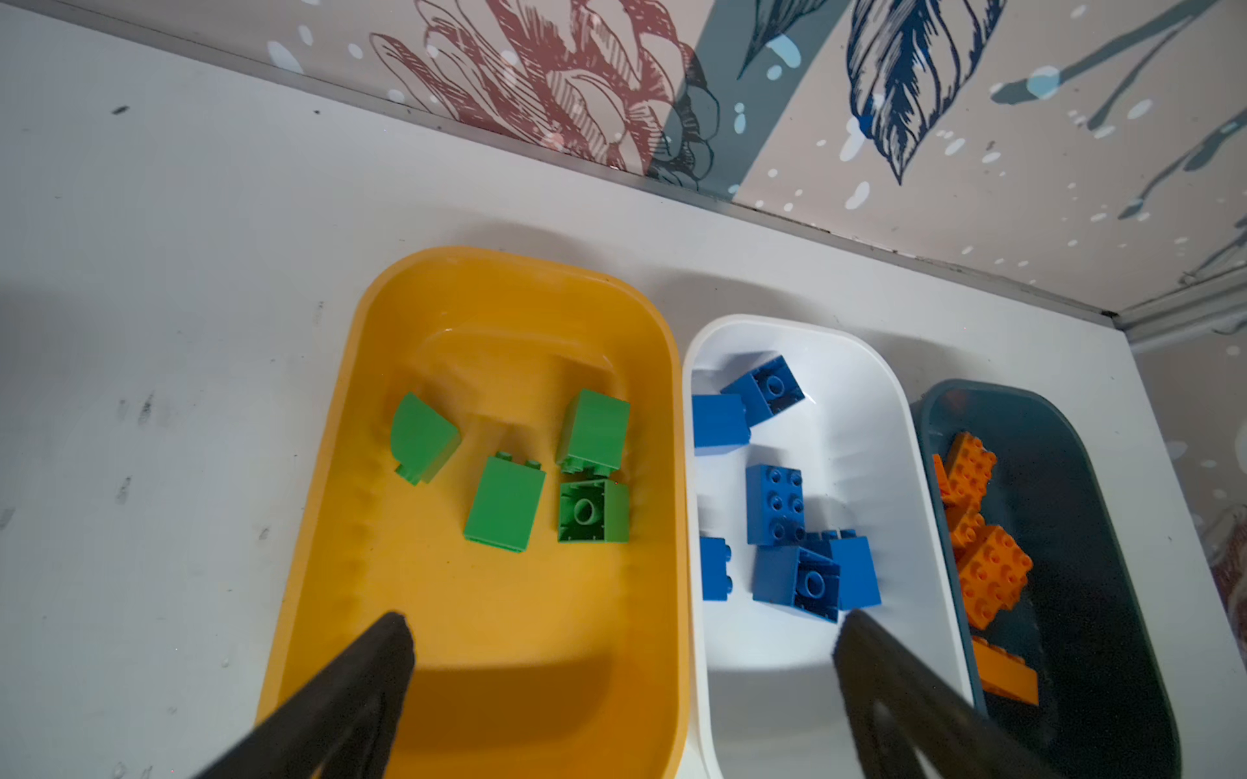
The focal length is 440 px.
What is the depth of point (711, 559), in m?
0.249
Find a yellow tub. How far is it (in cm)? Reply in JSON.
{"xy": [547, 691], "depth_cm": 23.2}
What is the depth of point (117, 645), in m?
0.192
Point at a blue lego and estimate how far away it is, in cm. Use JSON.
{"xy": [768, 391], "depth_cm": 28.6}
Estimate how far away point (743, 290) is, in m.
0.363
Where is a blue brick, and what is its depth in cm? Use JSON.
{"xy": [773, 485], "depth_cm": 28.7}
